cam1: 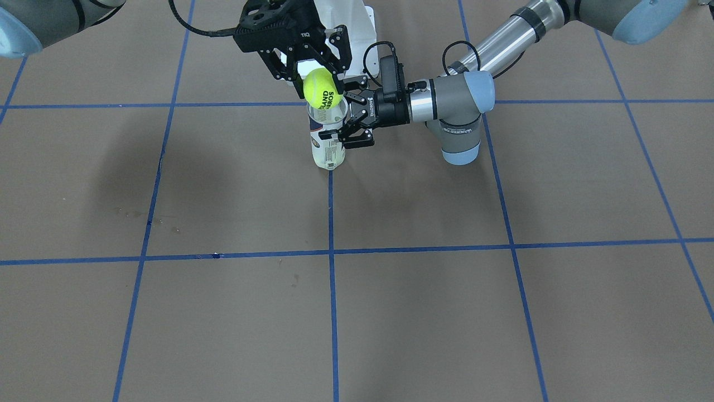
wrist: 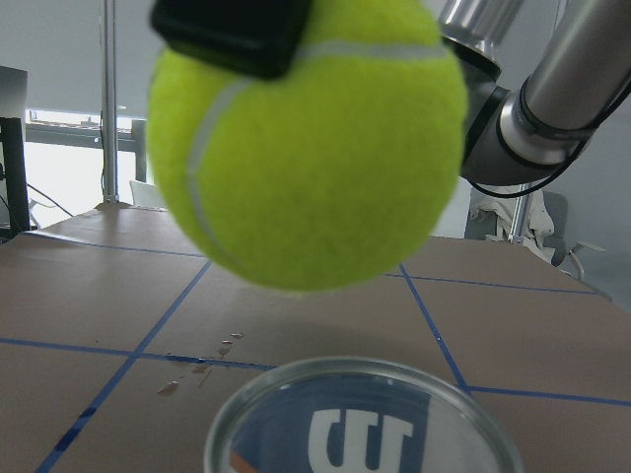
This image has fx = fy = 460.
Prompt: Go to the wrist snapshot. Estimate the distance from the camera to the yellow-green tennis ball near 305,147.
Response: 3.3 inches

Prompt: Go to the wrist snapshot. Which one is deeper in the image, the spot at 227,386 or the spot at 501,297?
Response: The spot at 501,297

